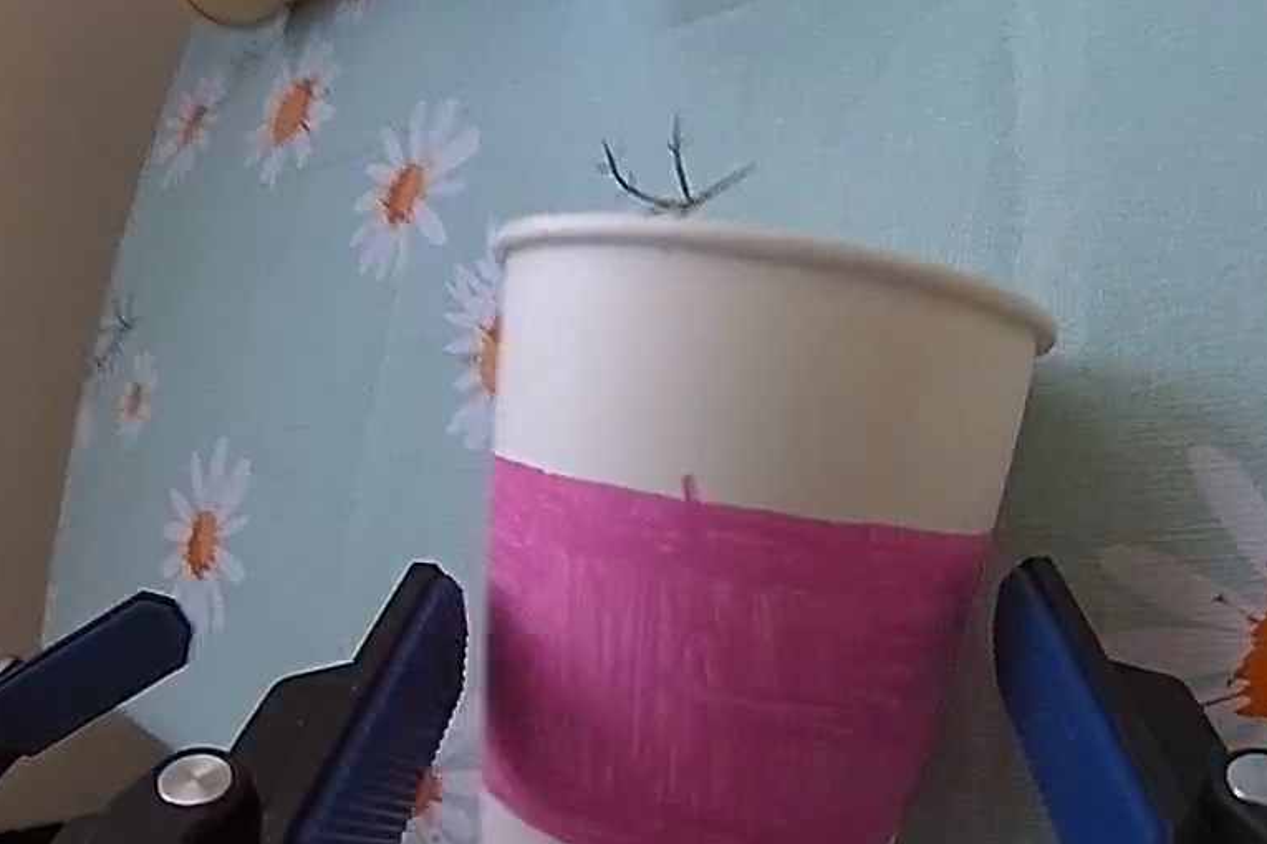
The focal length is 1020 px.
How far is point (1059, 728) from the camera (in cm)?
9.4
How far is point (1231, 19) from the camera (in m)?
0.146
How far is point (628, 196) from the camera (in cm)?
21.8
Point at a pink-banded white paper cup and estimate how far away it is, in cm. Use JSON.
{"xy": [756, 444], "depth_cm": 10.2}
